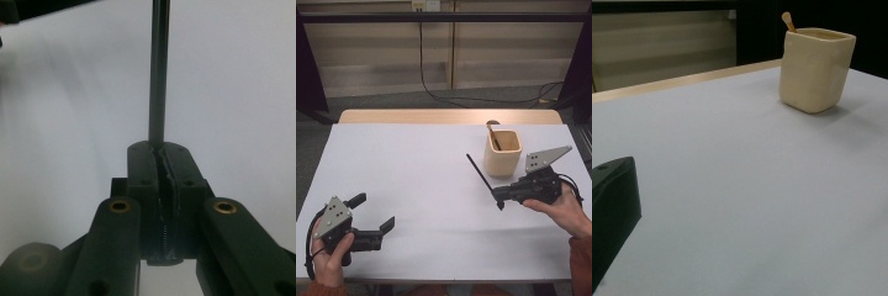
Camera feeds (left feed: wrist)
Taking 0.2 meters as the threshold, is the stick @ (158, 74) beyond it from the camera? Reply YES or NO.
NO.
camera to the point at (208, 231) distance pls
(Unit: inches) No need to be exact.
3
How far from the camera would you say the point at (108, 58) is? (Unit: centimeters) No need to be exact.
38
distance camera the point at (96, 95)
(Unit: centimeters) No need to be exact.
33
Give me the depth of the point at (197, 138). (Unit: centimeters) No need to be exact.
27
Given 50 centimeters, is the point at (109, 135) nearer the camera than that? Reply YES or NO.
YES.
